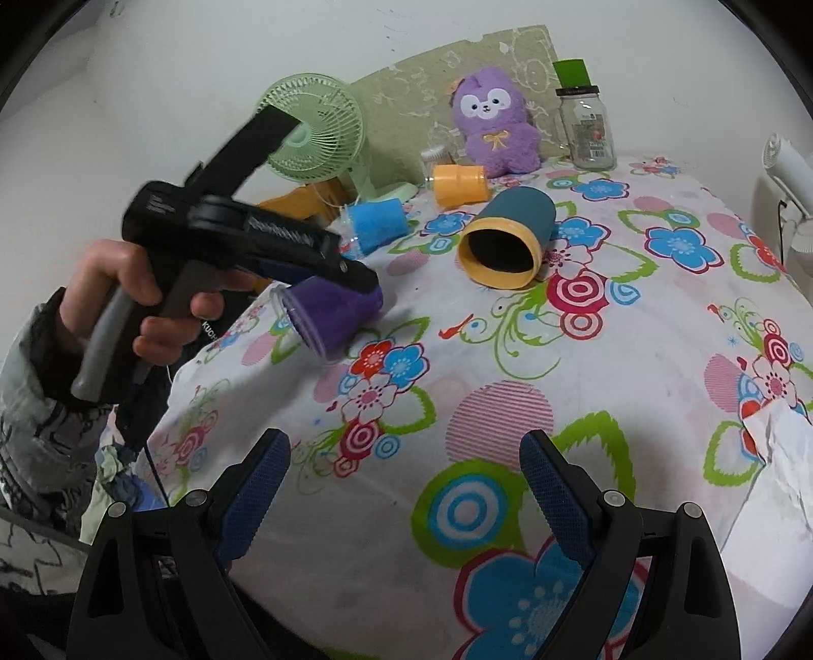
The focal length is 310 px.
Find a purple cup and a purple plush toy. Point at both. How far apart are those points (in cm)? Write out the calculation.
Purple cup: pixel (325, 312), depth: about 23.6 cm
Purple plush toy: pixel (487, 104), depth: about 40.0 cm
Difference in the image plane: about 43.7 cm
Depth difference = 40.0 - 23.6 = 16.4 cm
Distance = sqrt(difference in the image plane^2 + depth difference^2) = sqrt(43.7^2 + 16.4^2) = 46.7 cm
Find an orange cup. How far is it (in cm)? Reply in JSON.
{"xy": [456, 184], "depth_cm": 38.2}
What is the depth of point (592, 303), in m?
0.189
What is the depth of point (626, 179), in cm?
31.1
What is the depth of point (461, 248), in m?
0.238
